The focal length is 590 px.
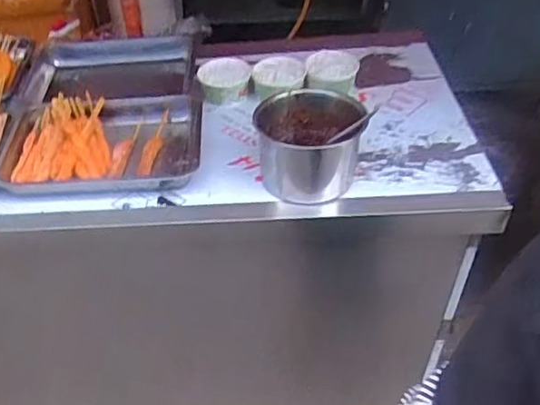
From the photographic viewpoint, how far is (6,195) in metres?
0.963

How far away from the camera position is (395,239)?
103.6 cm

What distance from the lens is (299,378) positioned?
1.346 meters

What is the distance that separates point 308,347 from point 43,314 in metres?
0.565

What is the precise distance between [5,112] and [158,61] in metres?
0.427

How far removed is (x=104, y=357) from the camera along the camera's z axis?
1.251 meters

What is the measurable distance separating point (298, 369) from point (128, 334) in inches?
15.46

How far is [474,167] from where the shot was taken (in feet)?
3.574

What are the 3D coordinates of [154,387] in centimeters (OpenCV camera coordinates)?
(-27.0, 43.3, 133.2)

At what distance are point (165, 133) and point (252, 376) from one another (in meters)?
0.578

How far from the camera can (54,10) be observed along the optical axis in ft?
8.069

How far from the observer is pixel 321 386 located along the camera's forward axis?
136.8 cm

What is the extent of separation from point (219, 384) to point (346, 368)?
0.295 m

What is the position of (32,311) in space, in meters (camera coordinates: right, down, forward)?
(-0.472, 0.214, 1.118)

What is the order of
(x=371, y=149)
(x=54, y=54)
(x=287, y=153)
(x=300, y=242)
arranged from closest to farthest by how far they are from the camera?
(x=287, y=153)
(x=300, y=242)
(x=371, y=149)
(x=54, y=54)

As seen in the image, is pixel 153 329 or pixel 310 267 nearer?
pixel 310 267

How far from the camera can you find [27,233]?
94.8 centimetres

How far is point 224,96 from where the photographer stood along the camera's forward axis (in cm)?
126.8

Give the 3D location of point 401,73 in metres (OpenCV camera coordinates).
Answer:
(0.288, -0.283, 1.417)

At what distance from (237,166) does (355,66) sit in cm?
43.7

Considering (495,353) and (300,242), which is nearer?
(495,353)

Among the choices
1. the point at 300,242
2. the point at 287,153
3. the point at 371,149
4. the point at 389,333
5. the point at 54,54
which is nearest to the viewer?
the point at 287,153

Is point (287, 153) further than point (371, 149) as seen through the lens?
No
